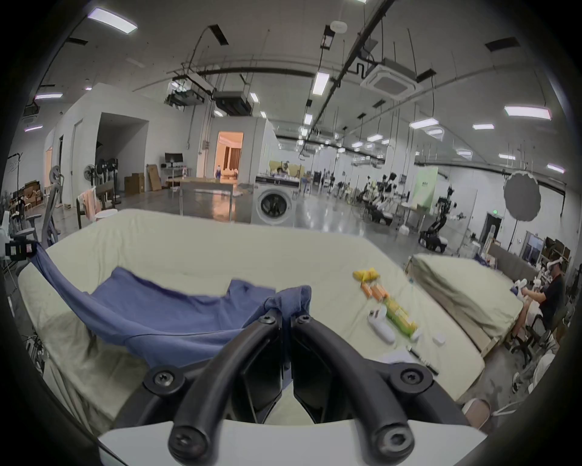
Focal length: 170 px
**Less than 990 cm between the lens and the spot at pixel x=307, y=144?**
Yes

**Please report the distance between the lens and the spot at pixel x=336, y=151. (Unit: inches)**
294.7 in

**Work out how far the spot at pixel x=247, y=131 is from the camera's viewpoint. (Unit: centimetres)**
610.5 cm

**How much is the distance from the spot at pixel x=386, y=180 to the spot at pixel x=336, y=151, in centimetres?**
324.4 cm

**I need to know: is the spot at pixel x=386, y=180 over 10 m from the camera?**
No

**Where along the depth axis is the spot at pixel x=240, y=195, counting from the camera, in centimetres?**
542.8 cm

